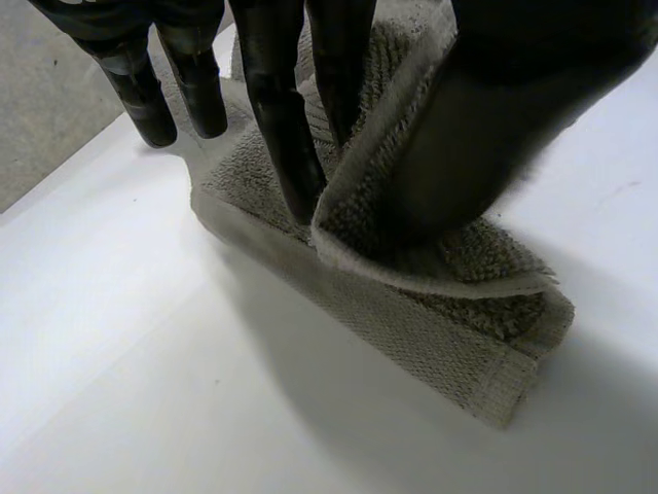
Input: Point (22, 67) or point (65, 406): which one is nearer the camera? Use a full sentence.
Output: The nearer to the camera, of point (22, 67) and point (65, 406), is point (65, 406).
Input: How much distance separates the camera from point (148, 435) (centimeters)? Use a full sentence.
Output: The estimated depth of point (148, 435) from the camera is 18.3 centimetres.
Input: What distance is point (76, 454) from the camera at (centimeters)? Use a full sentence.
Output: The depth of point (76, 454) is 18.7 centimetres.
Input: Judging from the image, how far is point (148, 435) from point (236, 468) (centimeters)? Use a full sentence.
Output: The 3D distance between point (148, 435) and point (236, 468) comes to 5.0 centimetres.
Input: Which is the more distant of point (82, 265) and point (236, 468)? Use a full sentence.
Output: Of point (82, 265) and point (236, 468), the camera is farther from point (82, 265).
Input: How far away from the viewer does point (107, 280) sit (centimeters)? Use a full sentence.
Output: The range from the camera to point (107, 280) is 25.5 centimetres.
Input: How far apart, point to point, are point (65, 406) and point (76, 454) (centimeters)? Use a full sentence.
Output: A string stretched from point (65, 406) to point (76, 454) would measure 2.9 centimetres.
